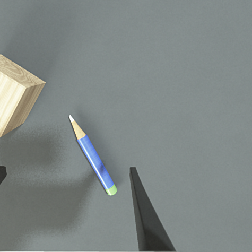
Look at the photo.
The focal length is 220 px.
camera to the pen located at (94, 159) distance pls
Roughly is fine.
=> That's 21 cm.
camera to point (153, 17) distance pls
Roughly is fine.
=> That's 19 cm.
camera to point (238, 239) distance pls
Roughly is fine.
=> That's 25 cm.
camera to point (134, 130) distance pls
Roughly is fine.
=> That's 22 cm.
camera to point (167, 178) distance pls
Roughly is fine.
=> That's 23 cm.
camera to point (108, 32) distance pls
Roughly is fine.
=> That's 19 cm.
